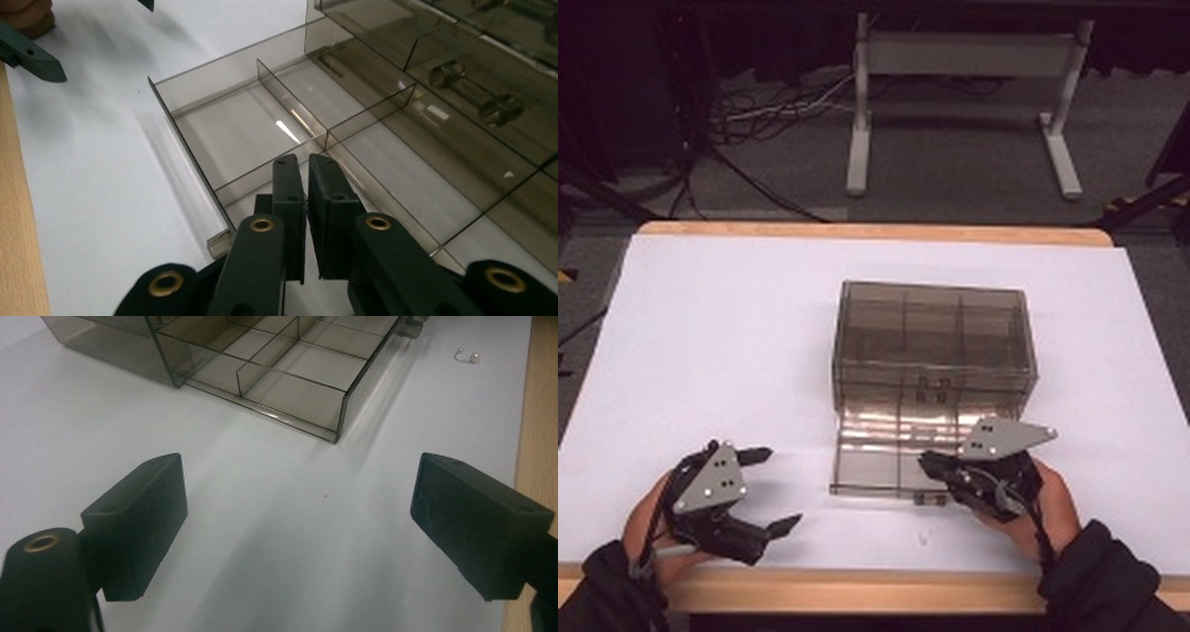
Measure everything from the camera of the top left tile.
<question>Range to the drawer at [229, 131]?
Options: 9.8 in | 4.7 in | 6.8 in | 14.1 in</question>
<answer>6.8 in</answer>
<question>What's the z-distance of pixel [334, 89] from the camera?
Options: 45.6 in | 7.6 in | 25.1 in | 13.8 in</question>
<answer>7.6 in</answer>
<question>please estimate depth for pixel [310, 83]
Options: 3.9 in | 1.0 in | 1.9 in | 7.7 in</question>
<answer>7.7 in</answer>
